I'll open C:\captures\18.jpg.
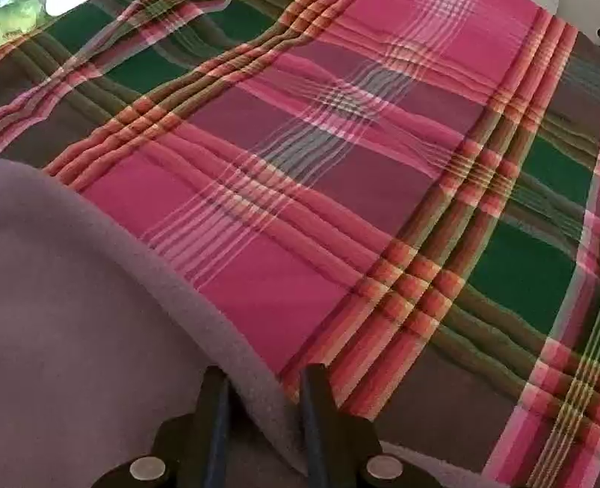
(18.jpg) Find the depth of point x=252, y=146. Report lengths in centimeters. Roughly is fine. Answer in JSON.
{"answer_cm": 20}
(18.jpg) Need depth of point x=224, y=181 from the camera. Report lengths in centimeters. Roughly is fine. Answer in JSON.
{"answer_cm": 18}
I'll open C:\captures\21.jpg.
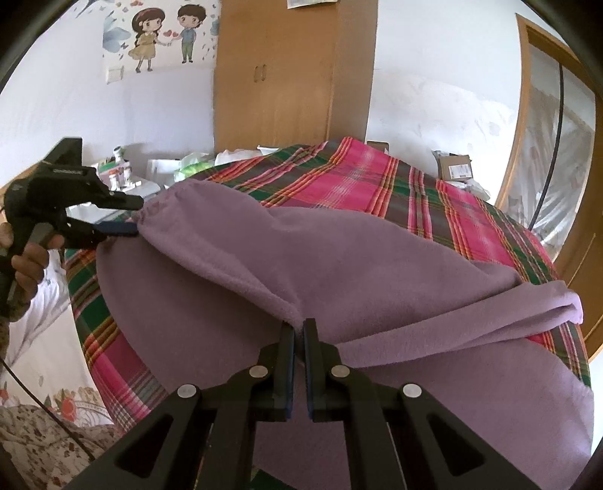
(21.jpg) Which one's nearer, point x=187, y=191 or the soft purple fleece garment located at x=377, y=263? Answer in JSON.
{"answer": "soft purple fleece garment located at x=377, y=263"}
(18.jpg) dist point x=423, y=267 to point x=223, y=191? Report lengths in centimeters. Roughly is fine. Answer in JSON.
{"answer_cm": 8}
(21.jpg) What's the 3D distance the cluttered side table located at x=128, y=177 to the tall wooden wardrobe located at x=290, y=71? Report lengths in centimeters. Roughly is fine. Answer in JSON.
{"answer_cm": 87}
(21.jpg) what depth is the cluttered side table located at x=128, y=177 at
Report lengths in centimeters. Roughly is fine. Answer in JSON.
{"answer_cm": 73}
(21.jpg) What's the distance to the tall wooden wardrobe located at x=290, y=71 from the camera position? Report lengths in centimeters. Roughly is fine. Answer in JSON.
{"answer_cm": 82}
